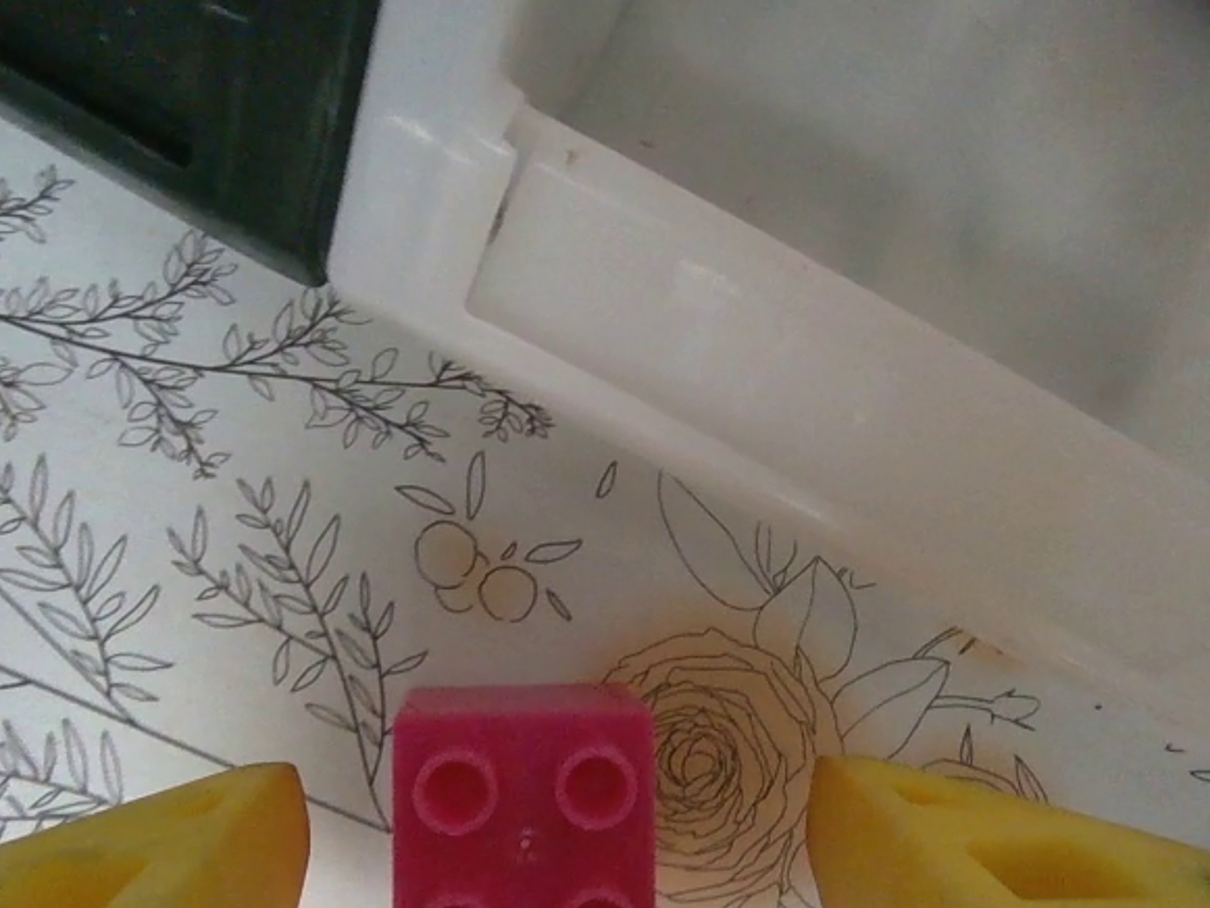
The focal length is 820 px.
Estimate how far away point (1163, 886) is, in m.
0.062
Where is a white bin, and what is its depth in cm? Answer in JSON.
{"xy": [815, 344], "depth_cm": 7.8}
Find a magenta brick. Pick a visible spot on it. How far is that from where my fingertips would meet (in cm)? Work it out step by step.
Where the fingertips would meet: pixel (560, 798), depth ≈ 9.3 cm
Magenta brick: pixel (523, 859), depth ≈ 9.4 cm
Ahead = object depth − fingertip depth = 9.4 − 9.3 = 0.1 cm
Right of the fingertips ≈ -0.4 cm
Down from the fingertips ≈ 0.7 cm
Straight-line distance = √(ahead² + right² + down²) = √(0.1² + (-0.4)² + 0.7²) = 0.8 cm
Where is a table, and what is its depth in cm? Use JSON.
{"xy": [128, 511], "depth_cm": 11.4}
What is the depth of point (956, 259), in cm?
12.5
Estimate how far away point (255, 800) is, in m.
0.080
